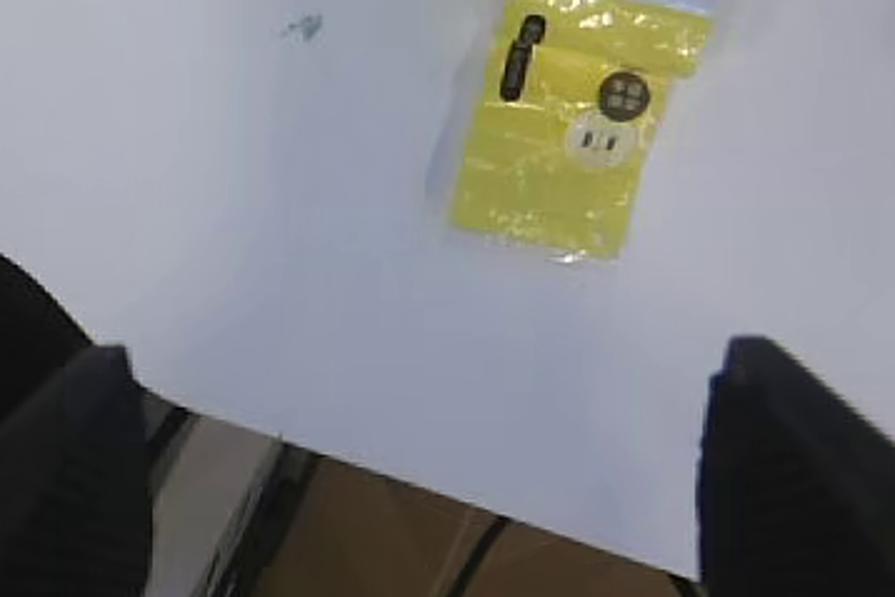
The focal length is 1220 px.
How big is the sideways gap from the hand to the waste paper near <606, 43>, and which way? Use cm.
3.9 cm to the right
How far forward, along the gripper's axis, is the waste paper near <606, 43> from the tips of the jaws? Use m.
about 0.120 m
